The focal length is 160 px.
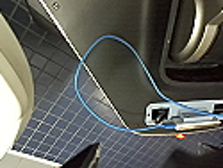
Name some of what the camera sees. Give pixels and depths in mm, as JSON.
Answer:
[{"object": "dark blue tiled floor", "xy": [54, 118], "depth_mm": 706}]

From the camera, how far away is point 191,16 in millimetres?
223

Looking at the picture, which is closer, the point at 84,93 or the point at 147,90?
the point at 147,90

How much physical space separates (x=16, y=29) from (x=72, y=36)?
14.91 inches

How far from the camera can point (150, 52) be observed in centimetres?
29.5

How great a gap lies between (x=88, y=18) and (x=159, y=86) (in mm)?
183

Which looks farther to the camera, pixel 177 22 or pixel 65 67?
pixel 65 67

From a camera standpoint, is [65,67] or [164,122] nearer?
[164,122]

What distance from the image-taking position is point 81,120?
0.733m

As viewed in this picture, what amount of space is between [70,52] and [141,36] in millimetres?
378

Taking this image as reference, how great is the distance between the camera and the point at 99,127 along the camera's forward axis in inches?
30.11

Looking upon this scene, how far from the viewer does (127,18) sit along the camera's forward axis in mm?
278

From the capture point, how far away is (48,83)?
0.639m

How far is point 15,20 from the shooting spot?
0.531 m

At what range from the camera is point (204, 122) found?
343 millimetres

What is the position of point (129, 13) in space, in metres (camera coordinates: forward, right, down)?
(0.276, 0.031, -0.122)

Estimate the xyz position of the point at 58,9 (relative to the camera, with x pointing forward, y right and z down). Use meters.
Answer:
(0.256, -0.083, -0.115)
